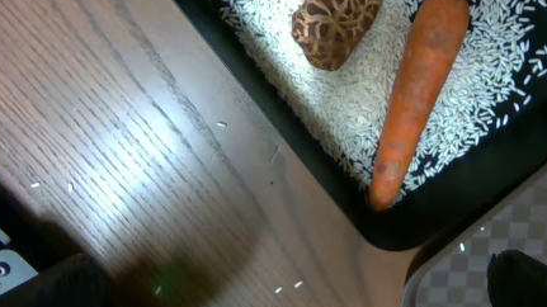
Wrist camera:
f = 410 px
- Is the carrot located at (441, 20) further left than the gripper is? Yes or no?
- no
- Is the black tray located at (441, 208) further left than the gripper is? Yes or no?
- no
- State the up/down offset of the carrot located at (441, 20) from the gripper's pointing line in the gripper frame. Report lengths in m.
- Target offset 0.027m up.
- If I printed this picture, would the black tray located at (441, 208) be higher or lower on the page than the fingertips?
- In the picture, the black tray located at (441, 208) appears higher than the fingertips.
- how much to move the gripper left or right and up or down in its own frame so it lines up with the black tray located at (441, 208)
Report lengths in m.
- You'd move 0.092m right and 0.088m down.
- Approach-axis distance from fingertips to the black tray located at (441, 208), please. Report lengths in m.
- Roughly 0.142m ahead of the tips.
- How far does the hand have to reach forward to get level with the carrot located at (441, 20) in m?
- Around 0.153m forward.
